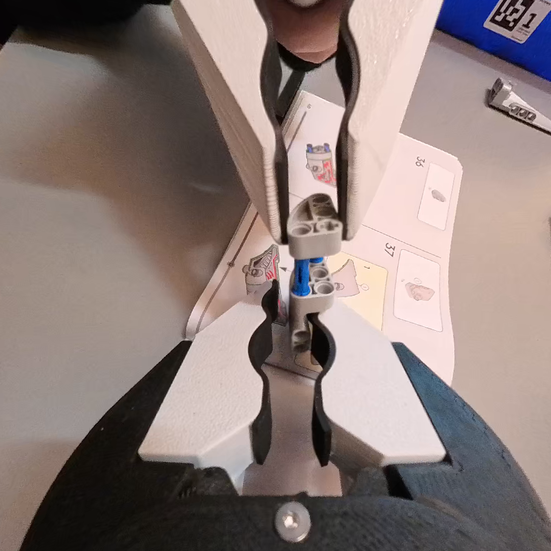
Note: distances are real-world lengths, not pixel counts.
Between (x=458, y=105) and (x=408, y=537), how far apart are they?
0.310 m

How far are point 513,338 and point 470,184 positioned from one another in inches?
4.53

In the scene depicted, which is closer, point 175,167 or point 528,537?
point 528,537

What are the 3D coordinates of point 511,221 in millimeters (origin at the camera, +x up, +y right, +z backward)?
(37, 171, -215)

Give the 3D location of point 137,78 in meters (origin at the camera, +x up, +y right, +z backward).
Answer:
(0.122, -0.086, -0.216)

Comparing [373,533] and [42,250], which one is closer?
[373,533]

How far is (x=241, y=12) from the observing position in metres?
0.083

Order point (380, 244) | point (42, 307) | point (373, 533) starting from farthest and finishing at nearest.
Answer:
1. point (380, 244)
2. point (42, 307)
3. point (373, 533)

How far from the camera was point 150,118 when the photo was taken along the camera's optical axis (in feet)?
0.669

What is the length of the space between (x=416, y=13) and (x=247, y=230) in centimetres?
11.9

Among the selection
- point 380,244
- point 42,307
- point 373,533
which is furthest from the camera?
point 380,244

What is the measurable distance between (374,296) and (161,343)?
117 millimetres

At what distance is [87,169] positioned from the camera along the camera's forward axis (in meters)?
0.181

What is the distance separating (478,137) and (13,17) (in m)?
0.327

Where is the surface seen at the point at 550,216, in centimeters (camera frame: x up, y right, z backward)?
(4.2, 20.7, -22.3)

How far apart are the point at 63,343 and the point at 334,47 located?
0.611 feet

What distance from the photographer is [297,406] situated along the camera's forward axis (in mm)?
140

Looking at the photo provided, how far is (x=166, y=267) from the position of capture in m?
0.163

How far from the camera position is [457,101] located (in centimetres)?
26.1

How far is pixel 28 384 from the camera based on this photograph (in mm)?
131

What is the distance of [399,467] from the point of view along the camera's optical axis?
2.20 inches

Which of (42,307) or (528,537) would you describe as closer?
(528,537)

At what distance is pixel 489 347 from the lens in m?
0.169
